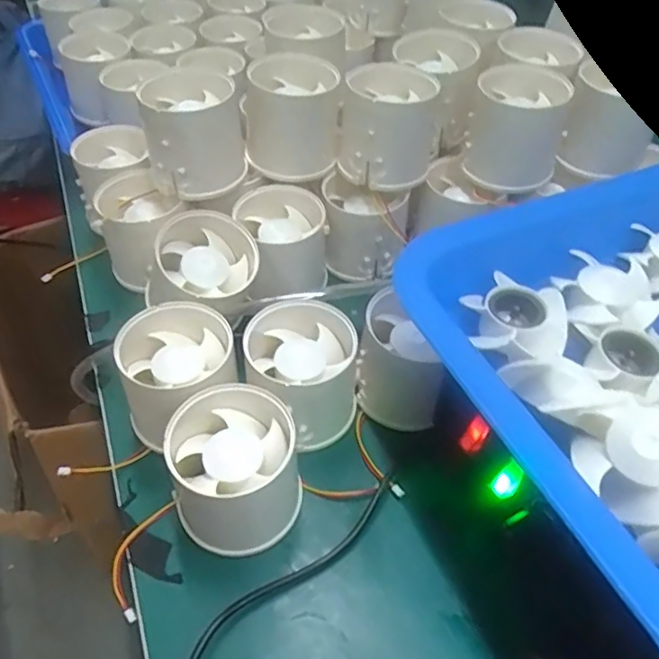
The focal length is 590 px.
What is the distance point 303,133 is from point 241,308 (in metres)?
0.114

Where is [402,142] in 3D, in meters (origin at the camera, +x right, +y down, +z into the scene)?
(0.041, -0.104, 0.331)

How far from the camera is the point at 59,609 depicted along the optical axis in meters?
0.903

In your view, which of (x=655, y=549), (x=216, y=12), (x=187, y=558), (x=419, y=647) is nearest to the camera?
(x=655, y=549)

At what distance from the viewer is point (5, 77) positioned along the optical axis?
79.3 centimetres

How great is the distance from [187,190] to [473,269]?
0.167 meters

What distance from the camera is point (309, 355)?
0.281 metres

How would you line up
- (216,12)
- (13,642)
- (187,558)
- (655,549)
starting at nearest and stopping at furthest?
(655,549) < (187,558) < (216,12) < (13,642)

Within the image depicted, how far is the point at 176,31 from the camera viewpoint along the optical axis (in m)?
0.492

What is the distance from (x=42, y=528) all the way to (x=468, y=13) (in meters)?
0.740

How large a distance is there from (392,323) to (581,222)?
98 millimetres

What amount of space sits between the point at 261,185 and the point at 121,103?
0.198 meters

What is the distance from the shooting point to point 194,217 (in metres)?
0.306

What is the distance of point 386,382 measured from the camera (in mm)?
288

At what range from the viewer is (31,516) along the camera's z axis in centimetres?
73.6

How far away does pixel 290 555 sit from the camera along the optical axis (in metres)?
0.256

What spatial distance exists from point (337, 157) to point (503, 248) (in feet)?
0.459

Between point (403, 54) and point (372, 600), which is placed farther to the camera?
point (403, 54)

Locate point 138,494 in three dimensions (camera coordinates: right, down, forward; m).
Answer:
(-0.087, 0.076, 0.271)

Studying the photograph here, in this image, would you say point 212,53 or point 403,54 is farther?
point 212,53

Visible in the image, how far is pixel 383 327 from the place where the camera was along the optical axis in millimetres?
290

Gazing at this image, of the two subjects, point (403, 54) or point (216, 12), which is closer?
point (403, 54)

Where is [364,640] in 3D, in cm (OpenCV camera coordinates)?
(1.4, 12.2, 23.3)
